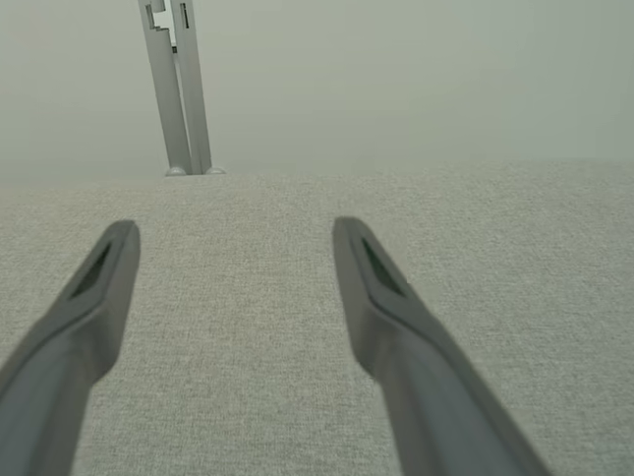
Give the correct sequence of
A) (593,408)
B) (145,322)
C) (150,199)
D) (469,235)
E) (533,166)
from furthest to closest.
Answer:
(533,166)
(150,199)
(469,235)
(145,322)
(593,408)

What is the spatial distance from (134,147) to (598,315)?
0.683 metres

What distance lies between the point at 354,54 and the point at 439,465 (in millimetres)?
709

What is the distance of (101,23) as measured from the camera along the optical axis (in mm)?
665

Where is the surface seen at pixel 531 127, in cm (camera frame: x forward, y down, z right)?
(79.3, -16.8, 31.7)

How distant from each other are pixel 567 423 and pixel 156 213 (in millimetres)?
305

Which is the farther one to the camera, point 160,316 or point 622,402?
point 160,316

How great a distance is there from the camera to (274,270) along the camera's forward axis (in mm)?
333

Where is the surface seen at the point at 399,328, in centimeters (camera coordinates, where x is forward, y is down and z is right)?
(8.6, 1.5, 1.3)

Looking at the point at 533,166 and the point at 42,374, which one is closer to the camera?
the point at 42,374

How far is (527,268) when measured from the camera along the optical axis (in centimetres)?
34.3

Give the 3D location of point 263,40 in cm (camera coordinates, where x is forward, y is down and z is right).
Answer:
(69.0, -28.8, -7.5)

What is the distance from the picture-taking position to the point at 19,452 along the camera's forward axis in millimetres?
57

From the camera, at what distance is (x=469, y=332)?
11.53 inches

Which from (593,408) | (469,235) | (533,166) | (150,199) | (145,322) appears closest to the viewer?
(593,408)

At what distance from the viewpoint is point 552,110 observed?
0.781 meters

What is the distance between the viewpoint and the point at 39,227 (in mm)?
378

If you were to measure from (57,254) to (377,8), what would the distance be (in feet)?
1.806

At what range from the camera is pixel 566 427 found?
248mm

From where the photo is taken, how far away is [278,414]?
0.244 meters

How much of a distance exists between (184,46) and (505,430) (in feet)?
2.370

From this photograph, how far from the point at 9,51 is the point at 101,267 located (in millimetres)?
789

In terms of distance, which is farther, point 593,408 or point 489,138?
point 489,138
